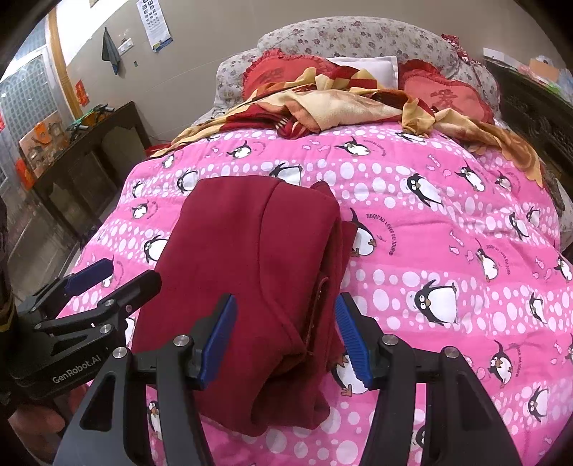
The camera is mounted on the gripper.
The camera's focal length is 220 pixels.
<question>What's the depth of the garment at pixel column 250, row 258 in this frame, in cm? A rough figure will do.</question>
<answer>Close to 18 centimeters.</answer>
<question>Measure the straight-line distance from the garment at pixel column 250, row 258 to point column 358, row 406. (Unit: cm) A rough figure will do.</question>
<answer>Close to 16 centimeters.</answer>
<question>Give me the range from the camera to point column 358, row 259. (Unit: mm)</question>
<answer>225 millimeters from the camera.</answer>
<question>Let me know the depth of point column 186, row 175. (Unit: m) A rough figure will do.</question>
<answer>It's about 0.37 meters away.</answer>
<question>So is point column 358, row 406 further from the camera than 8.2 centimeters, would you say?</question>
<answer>Yes.</answer>
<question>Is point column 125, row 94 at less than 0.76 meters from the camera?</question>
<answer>No.</answer>
